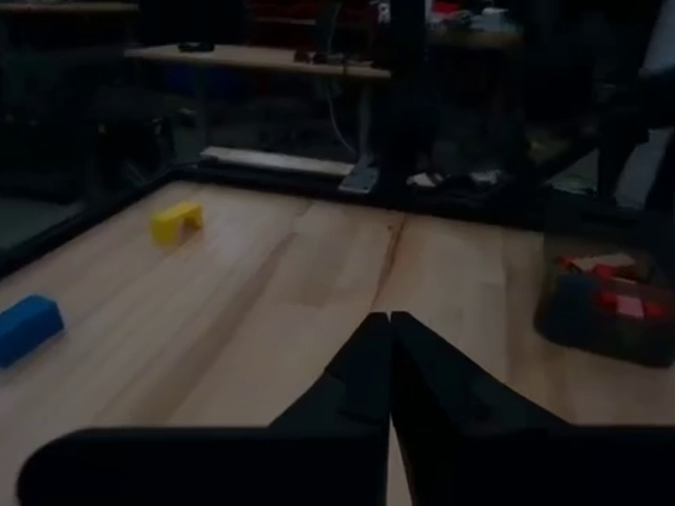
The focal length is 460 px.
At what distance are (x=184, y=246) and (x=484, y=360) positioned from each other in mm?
380

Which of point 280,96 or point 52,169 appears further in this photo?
point 280,96

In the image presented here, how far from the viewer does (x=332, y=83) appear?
3387 millimetres

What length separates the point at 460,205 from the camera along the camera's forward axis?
0.673 metres

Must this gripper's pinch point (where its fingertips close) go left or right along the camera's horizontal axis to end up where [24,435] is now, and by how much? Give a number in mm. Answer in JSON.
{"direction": "left", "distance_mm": 236}

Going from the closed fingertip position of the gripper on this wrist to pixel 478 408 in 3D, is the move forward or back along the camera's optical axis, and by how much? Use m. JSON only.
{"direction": "back", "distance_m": 0.047}

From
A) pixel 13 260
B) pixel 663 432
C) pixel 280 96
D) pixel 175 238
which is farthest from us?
pixel 280 96

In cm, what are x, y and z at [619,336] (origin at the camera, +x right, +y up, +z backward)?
(25.9, -7.7, -40.8)

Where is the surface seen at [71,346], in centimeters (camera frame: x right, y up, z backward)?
(-23.8, -8.4, -40.9)

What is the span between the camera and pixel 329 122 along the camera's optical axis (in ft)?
11.503

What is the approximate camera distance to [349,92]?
130.74 inches

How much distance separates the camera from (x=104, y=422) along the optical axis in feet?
1.107

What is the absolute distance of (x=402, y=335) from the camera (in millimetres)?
91

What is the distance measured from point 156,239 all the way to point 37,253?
5.19 inches

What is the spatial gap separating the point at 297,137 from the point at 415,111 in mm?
3059

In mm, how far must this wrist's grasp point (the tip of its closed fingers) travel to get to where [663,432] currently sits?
76

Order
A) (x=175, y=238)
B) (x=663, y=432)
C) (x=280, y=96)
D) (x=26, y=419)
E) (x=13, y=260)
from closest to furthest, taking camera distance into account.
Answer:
1. (x=663, y=432)
2. (x=26, y=419)
3. (x=13, y=260)
4. (x=175, y=238)
5. (x=280, y=96)

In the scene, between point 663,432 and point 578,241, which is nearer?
point 663,432

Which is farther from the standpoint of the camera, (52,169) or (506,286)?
(52,169)

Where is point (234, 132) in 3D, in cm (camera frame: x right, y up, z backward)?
(-81.1, 94.5, -360.9)

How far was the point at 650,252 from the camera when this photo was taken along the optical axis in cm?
50.7

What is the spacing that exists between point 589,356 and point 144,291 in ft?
1.482

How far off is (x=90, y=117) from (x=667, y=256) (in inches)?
106.37

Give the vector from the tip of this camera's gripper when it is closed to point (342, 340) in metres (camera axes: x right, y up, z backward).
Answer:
(-0.008, -0.062, -0.319)

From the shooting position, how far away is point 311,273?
20.91 inches

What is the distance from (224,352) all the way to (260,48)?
335.9cm

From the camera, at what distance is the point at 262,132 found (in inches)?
143.07
